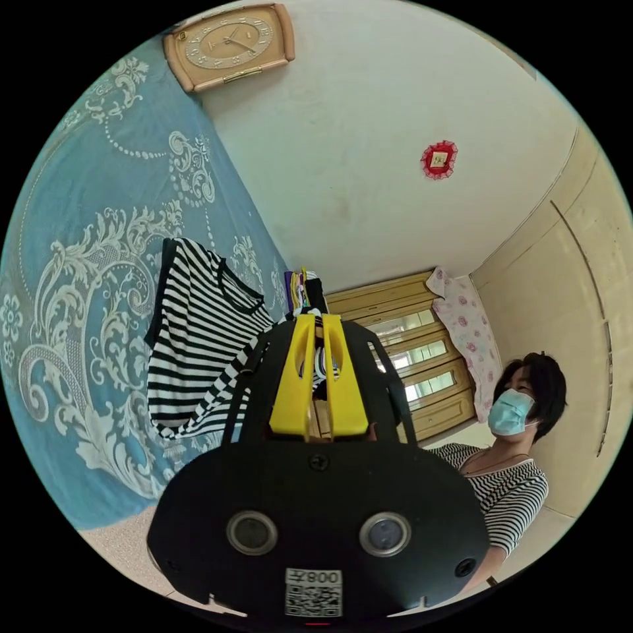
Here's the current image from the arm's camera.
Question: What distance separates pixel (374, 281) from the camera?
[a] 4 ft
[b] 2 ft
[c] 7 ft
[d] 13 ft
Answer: [c] 7 ft

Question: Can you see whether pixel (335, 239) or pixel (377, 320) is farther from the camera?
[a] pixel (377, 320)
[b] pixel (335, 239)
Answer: [a] pixel (377, 320)

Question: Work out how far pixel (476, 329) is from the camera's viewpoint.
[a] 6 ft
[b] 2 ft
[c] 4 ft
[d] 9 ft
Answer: [a] 6 ft

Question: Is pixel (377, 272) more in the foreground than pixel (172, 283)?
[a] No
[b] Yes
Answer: [a] No

